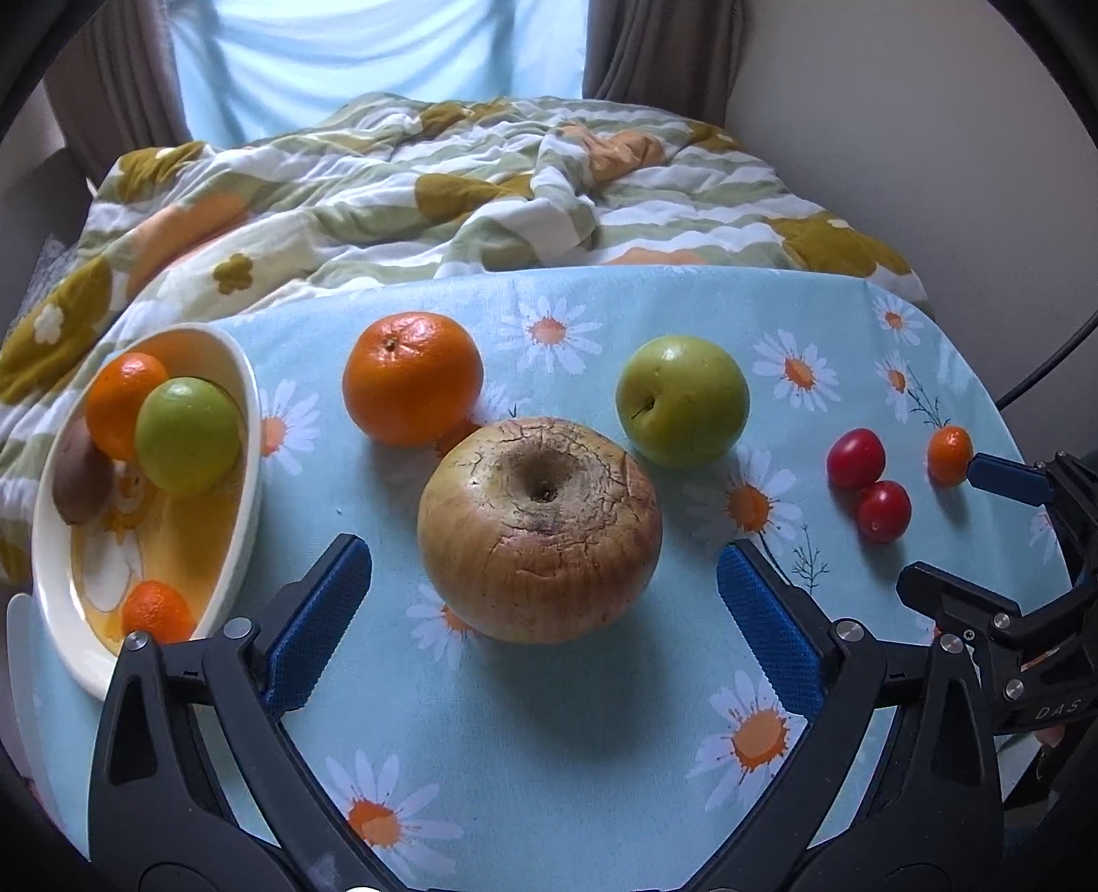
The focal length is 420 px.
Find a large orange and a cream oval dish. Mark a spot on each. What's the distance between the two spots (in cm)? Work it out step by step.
Large orange: at (412, 377), depth ≈ 14.7 cm
Cream oval dish: at (236, 481), depth ≈ 15.4 cm
Offset in the image plane ≈ 10.3 cm
Depth offset = 15.4 - 14.7 = 0.7 cm
Distance = √(offset in the image plane² + depth offset²) = √(10.3² + 0.7²) = 10.3 cm
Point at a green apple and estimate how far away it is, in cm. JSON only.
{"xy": [186, 436], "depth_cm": 12.5}
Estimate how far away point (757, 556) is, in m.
0.095
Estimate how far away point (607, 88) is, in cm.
100.7
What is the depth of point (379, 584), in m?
0.147
